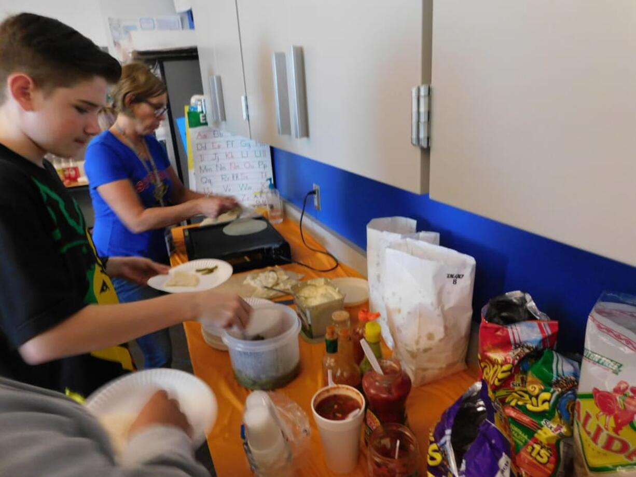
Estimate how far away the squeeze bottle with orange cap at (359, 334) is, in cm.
88.2
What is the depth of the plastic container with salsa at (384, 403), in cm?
71.7
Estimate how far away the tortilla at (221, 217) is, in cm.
195.8
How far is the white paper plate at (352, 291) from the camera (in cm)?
129.6
